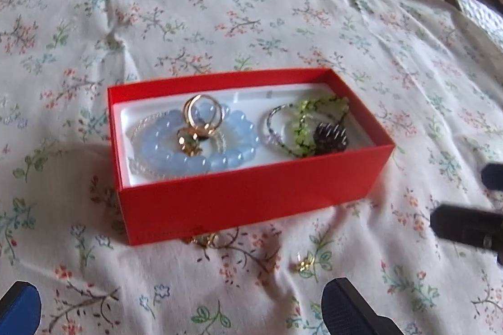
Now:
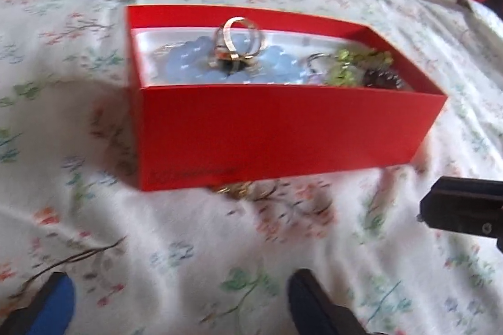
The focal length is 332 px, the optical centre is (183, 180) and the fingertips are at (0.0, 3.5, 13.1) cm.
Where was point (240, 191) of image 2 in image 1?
[207, 241]
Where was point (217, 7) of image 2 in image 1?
[186, 78]
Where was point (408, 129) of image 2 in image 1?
[359, 174]
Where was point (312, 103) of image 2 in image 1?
[264, 176]
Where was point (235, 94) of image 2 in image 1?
[194, 183]
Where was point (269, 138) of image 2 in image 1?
[224, 205]
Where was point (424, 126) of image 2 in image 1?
[375, 168]
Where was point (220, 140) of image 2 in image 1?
[185, 211]
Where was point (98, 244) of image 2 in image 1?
[101, 293]
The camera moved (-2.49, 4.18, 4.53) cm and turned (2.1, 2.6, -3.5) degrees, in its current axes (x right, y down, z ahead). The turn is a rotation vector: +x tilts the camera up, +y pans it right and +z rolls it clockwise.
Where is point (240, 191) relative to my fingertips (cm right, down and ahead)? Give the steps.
Match in image 1: (207, 241)
Lens distortion: small
With the camera's turn undone = (207, 241) rotated by (-2.1, -2.6, 3.5) degrees = (188, 254)
Parallax in y = 254 - 191 = 63 px
Pixels from centre = 254 - 180 = 74 px
Depth = (focal length * move down - pixels from centre * move ahead) / parallax = (332 * 4.18 - 74 * 4.53) / 63 = (1387.76 - 335.22) / 63 = 1052.54 / 63 = 16.7 cm
Right of the camera = (x - centre x) * depth / focal length = (240 - 183) * 16.7 / 332 = 2.9 cm
Down from the camera = (y - centre y) * depth / focal length = (191 - 180) * 16.7 / 332 = 0.6 cm
Offset = (right, down, depth) - fingertips = (2.9, 0.6, 16.7) - (0.0, 3.5, 13.1) = (2.9, -2.9, 3.6) cm
Between the fingers? no
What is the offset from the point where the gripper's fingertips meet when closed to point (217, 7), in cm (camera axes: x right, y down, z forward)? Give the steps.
Match in image 1: (186, 78)
Lens distortion: too large to triangulate
Estimated depth ~ 18.1 cm
Right of the camera ~ 2.0 cm
Down from the camera ~ -10.5 cm
Offset = (right, down, depth) - fingertips = (2.0, -10.5, 18.1) - (0.0, 3.5, 13.1) = (2.0, -14.0, 5.0) cm
Between the fingers? no
